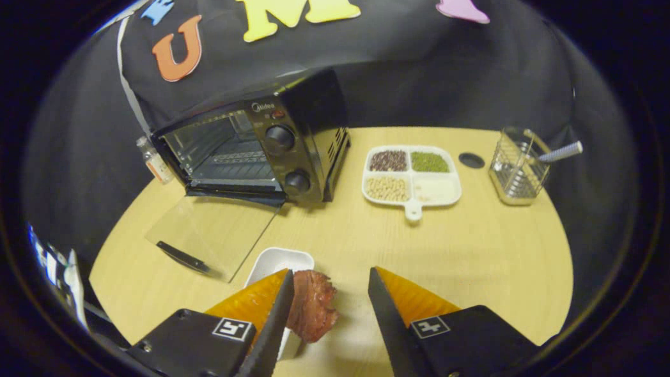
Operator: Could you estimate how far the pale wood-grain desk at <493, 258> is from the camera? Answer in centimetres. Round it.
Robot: about 20 cm
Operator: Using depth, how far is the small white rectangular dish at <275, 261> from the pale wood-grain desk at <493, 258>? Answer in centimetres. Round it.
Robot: about 29 cm
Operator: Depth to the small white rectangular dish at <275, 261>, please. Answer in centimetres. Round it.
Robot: about 23 cm
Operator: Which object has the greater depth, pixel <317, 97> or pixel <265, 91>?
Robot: pixel <317, 97>
